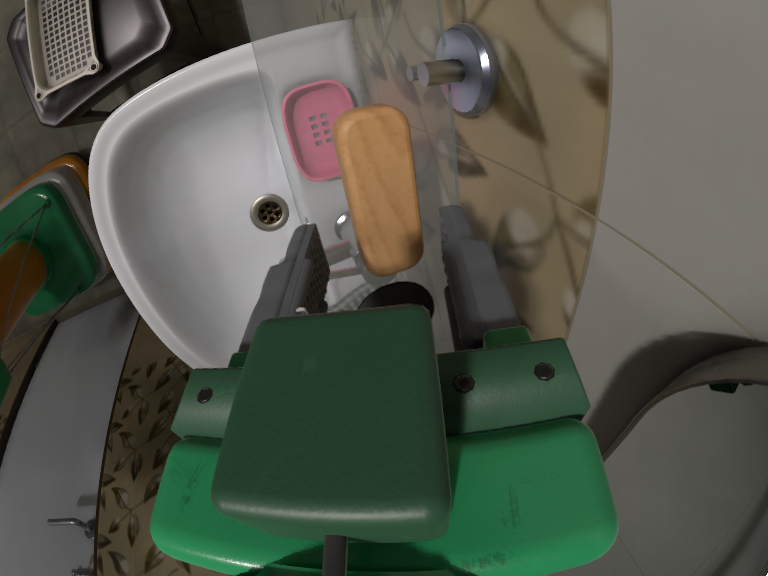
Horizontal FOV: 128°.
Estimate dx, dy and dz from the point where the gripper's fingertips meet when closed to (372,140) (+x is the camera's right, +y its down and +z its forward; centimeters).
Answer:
(-0.4, -4.6, -0.7)

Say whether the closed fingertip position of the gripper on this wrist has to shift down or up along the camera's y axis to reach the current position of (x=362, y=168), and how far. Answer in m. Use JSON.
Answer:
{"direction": "up", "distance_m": 0.034}

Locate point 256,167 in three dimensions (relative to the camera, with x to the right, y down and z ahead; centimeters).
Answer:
(-21.0, -19.8, 51.6)

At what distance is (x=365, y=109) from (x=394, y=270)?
0.091 meters

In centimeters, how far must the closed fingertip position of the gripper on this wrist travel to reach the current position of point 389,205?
2.5

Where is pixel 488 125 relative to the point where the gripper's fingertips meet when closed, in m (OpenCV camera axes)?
(0.062, -0.072, 0.021)

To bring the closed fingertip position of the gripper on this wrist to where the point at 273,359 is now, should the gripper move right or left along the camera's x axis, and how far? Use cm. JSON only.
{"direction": "left", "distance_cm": 1.6}

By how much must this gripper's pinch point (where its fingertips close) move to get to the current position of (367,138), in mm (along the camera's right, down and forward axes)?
(-6, -47, -9)

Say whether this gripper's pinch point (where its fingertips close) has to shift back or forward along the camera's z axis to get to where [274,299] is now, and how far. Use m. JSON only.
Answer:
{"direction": "back", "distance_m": 0.044}

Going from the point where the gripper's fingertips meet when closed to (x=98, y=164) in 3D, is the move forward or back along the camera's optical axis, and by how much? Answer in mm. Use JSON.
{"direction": "forward", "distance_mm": 146}

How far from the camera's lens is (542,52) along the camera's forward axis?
0.374 ft

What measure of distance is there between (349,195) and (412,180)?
0.107 ft

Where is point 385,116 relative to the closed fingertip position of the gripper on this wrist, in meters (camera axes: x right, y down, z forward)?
(0.002, -0.057, -0.012)

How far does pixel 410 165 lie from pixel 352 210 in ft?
0.122

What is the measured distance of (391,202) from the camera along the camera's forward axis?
171 mm

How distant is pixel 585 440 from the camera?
5.2cm

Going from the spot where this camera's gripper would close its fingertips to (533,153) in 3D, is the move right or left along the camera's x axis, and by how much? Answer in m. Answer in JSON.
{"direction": "right", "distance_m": 0.076}

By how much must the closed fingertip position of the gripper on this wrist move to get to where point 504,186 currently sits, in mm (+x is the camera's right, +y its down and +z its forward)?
(72, -37, 31)

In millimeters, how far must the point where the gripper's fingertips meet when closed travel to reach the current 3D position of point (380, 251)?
29

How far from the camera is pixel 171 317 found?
0.474 meters
